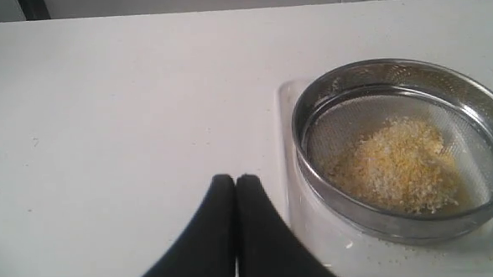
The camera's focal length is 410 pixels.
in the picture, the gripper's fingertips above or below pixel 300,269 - above
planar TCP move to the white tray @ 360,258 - right 0.110 meters, down 0.185 meters
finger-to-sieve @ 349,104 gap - 0.402 meters
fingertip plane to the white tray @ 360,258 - 0.184 meters
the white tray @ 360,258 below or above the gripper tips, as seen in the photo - below
